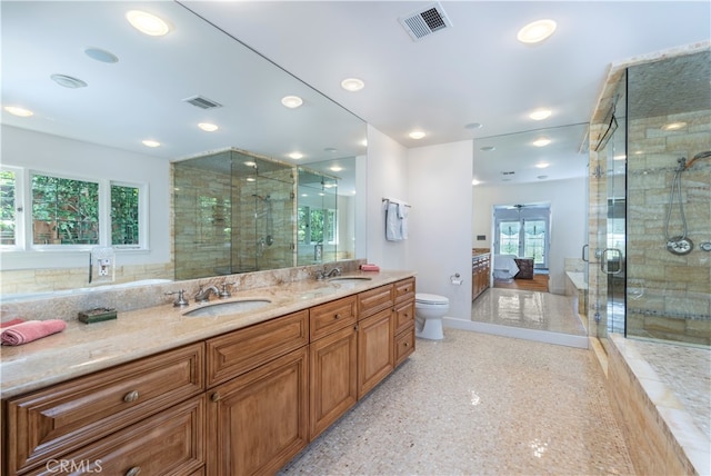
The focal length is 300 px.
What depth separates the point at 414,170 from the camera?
164 inches

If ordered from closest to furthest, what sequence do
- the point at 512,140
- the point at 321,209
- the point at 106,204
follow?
the point at 106,204, the point at 321,209, the point at 512,140

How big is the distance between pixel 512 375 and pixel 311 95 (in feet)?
9.66

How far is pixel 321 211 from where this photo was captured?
2822 mm

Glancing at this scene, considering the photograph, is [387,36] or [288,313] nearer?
[288,313]

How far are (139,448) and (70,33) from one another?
164cm

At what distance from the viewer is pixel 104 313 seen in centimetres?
123

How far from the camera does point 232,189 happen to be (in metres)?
1.94

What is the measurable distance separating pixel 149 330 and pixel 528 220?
9.17 metres

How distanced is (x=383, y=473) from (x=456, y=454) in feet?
1.42

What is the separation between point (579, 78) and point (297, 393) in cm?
299

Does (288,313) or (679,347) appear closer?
(288,313)

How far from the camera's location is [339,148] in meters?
3.02

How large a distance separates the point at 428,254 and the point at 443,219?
1.68 feet

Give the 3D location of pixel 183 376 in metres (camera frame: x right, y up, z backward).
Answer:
(-0.60, -0.48, -1.04)

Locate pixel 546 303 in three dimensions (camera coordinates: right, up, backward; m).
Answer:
(3.19, -1.09, -5.01)

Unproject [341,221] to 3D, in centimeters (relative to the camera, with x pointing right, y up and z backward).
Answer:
(-14, 16, -305)

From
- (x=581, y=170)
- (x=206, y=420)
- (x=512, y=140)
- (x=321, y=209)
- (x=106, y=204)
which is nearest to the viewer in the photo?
(x=206, y=420)

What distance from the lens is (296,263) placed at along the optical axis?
248 centimetres

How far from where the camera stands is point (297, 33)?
182cm

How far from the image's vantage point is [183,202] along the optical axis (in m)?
1.66

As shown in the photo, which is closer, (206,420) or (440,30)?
(206,420)

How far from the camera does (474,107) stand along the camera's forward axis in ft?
9.30
